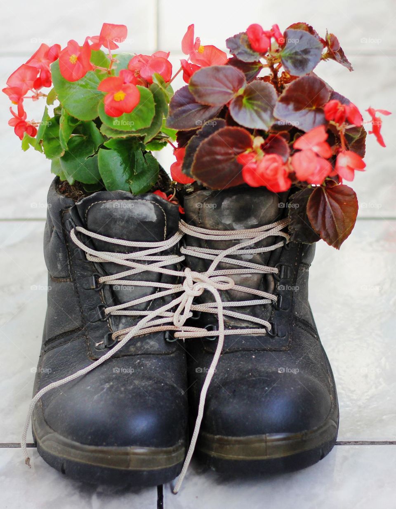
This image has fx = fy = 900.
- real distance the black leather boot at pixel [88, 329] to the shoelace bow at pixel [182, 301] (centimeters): 8
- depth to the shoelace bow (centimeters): 69
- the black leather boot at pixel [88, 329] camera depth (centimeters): 70
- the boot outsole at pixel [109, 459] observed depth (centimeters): 62
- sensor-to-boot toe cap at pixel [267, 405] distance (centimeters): 64
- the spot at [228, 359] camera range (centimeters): 68
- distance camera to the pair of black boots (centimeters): 69
